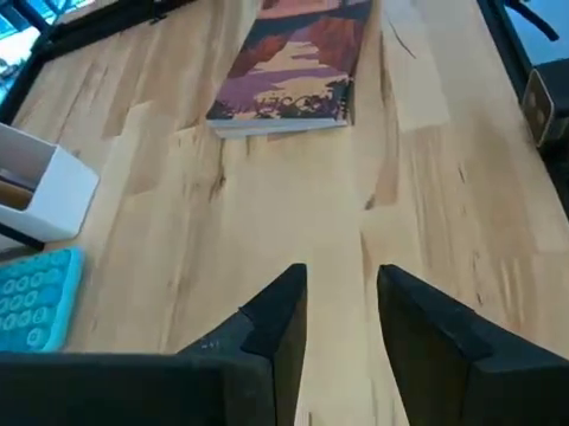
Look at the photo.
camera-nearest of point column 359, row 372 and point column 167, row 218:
point column 359, row 372
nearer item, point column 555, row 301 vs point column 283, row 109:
point column 555, row 301
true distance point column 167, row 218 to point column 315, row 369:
221 millimetres
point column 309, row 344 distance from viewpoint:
274 millimetres
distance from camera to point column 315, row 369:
264 millimetres
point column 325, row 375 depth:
259 millimetres
